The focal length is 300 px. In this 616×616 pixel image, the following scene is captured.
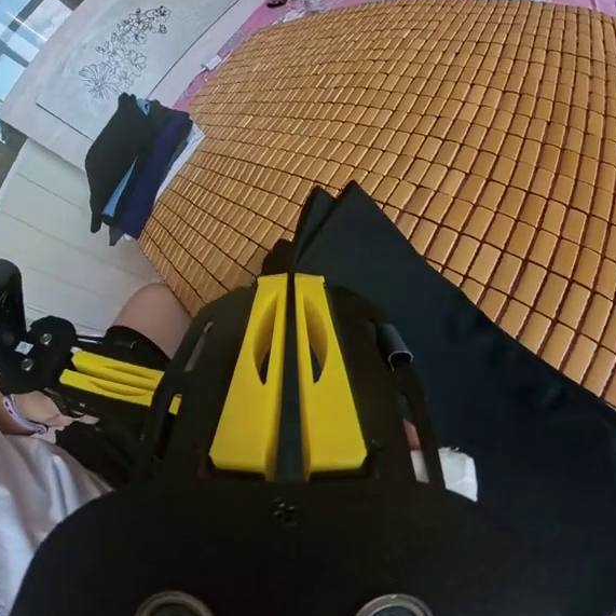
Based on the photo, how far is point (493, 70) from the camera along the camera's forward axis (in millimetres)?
325

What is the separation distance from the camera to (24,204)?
842 mm

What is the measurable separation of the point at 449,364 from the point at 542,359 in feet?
0.297

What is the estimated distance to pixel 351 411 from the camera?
72 millimetres

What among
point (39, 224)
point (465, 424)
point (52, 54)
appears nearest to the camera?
point (465, 424)

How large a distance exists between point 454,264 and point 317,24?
0.831 meters

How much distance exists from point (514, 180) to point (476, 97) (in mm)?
160

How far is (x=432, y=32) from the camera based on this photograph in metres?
0.405

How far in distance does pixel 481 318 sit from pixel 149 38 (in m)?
1.341

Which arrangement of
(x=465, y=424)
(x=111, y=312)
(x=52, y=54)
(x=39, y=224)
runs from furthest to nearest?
(x=111, y=312) > (x=39, y=224) > (x=52, y=54) > (x=465, y=424)

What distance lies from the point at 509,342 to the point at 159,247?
668 mm

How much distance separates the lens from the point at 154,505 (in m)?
0.046

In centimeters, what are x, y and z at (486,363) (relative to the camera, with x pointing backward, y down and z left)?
(-25.7, 5.4, -16.6)

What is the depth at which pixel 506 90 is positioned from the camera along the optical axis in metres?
0.309

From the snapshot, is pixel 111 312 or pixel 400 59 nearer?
pixel 400 59

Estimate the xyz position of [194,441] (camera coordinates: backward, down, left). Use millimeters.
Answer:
(-63, 31, 25)

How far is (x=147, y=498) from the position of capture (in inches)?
1.84

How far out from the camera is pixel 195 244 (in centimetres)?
54.6

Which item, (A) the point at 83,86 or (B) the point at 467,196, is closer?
(B) the point at 467,196

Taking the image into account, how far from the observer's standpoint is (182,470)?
5.7cm

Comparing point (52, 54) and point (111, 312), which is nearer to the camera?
point (52, 54)

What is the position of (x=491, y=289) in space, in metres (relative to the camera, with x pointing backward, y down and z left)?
(-0.276, -0.014, -0.186)

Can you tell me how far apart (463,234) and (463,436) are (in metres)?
0.205
